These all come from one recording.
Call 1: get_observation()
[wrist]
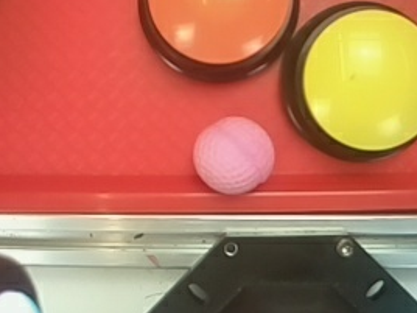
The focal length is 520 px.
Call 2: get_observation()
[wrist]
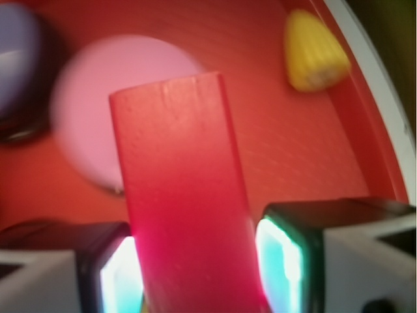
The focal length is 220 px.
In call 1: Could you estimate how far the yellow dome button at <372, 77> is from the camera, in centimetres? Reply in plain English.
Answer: I'd say 24.4 centimeters.
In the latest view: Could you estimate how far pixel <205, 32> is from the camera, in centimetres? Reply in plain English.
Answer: About 13.8 centimeters from the camera.
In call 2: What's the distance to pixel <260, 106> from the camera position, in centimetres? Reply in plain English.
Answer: Somewhere near 13.8 centimeters.
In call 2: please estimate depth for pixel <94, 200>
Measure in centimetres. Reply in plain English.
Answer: Pixel <94, 200> sits about 12.8 centimeters away.
